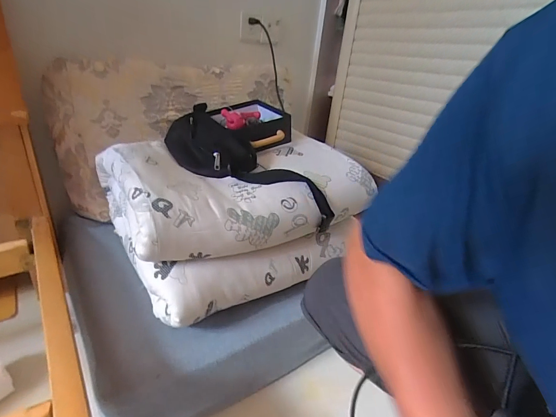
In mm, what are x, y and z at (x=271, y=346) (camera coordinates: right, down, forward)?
(-17, 294, 676)

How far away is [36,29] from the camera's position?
953mm

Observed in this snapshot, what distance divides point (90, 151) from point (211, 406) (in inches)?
25.90

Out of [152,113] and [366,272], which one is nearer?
[366,272]

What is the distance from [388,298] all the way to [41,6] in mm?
1168

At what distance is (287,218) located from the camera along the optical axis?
639 mm

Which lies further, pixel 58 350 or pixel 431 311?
pixel 58 350

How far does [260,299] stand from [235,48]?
2.734ft

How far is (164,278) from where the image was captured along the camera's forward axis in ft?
1.790

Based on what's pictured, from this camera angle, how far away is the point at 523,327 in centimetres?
28.1

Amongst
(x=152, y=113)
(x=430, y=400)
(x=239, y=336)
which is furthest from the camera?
(x=152, y=113)

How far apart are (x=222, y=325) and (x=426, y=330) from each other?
42.0 centimetres

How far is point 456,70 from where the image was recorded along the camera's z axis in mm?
370

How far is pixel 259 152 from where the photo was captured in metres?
0.793

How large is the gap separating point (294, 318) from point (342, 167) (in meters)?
0.358

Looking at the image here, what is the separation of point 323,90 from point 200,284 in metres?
1.037

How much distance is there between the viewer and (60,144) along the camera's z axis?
759mm

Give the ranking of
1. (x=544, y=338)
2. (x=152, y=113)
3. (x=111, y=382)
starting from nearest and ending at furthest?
1. (x=544, y=338)
2. (x=111, y=382)
3. (x=152, y=113)

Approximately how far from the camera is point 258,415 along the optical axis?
650 millimetres

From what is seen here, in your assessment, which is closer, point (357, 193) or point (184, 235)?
point (184, 235)

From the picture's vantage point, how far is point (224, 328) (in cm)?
64.1

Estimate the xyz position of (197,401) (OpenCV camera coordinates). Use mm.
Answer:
(-153, 364, 585)

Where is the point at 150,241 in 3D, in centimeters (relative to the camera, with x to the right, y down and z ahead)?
(-20.6, 5.3, 49.3)
